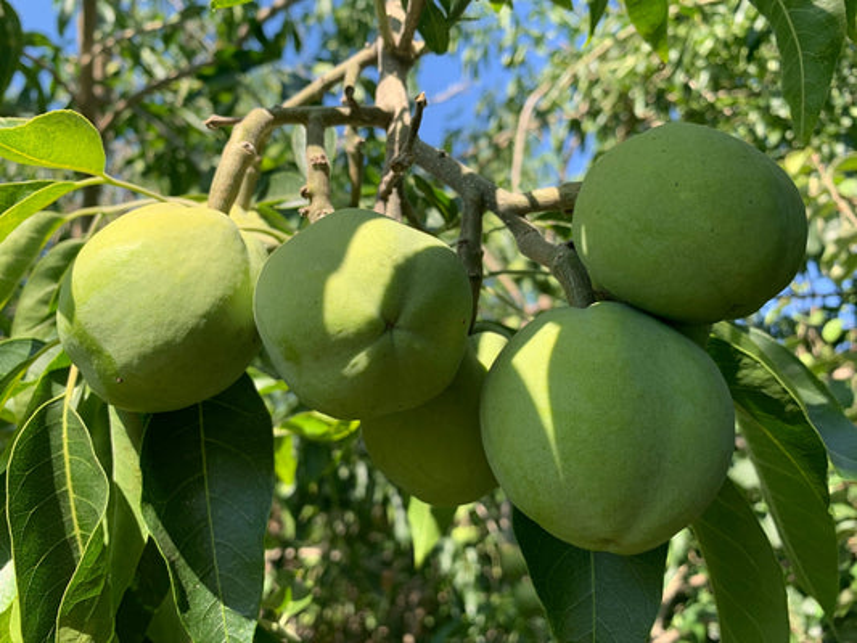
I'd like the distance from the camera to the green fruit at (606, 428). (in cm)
around 40.4 cm

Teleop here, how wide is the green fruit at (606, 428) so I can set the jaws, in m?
around 0.078 m

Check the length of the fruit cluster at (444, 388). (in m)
around 0.224 m

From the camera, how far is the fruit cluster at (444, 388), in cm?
around 45.5 cm

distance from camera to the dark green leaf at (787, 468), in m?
around 0.512 m

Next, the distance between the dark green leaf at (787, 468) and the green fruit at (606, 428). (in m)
around 0.139 m

